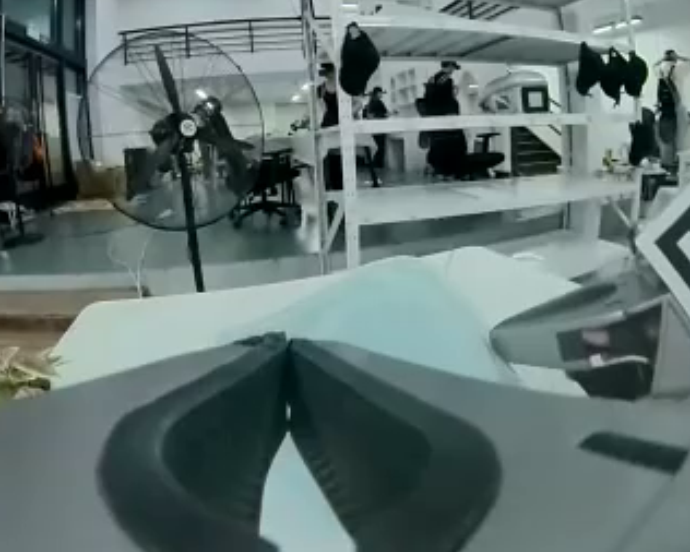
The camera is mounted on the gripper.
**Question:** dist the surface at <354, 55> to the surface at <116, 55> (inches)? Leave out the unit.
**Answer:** 34.3

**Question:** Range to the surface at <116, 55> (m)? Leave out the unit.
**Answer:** 0.795

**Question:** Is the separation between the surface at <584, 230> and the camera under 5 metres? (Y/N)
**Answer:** Y

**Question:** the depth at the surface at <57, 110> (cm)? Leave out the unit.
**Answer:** 340.8

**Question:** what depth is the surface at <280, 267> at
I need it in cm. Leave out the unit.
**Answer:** 192.7

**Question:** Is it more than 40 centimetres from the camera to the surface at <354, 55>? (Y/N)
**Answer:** Y

